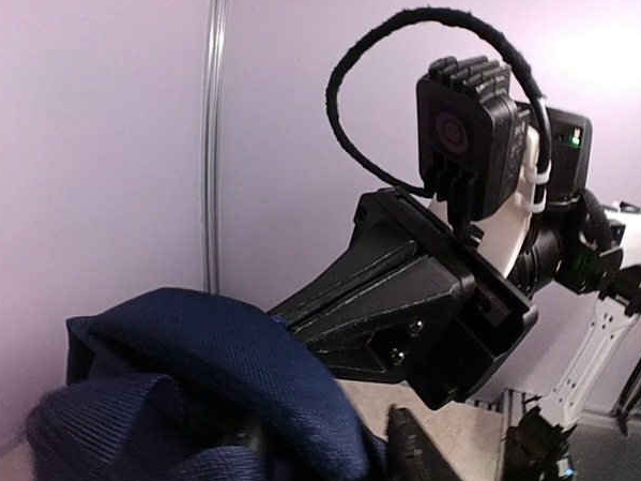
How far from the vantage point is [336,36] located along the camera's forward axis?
25.08 inches

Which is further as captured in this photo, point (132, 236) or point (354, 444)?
point (132, 236)

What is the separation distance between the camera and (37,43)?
388 millimetres

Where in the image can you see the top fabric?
(192,345)

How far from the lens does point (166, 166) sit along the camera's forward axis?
0.716 m

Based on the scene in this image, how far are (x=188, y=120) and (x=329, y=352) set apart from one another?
28.37 inches

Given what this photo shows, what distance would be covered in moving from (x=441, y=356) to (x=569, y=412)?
1.444 feet

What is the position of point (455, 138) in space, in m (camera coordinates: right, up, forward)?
(0.043, 0.033, 0.114)

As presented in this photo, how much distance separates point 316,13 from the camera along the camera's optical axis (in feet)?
2.088

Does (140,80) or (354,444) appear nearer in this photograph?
(354,444)

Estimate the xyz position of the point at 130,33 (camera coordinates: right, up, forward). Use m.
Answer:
(-0.333, 0.360, 0.534)

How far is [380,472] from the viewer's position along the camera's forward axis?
6.4 cm

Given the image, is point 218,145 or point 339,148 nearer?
point 339,148

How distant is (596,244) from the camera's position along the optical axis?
0.192 meters

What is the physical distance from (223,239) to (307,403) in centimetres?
85.5

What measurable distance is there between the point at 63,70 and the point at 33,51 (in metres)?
0.063

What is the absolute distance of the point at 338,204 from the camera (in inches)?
29.07

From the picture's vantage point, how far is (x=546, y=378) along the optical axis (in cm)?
65.8
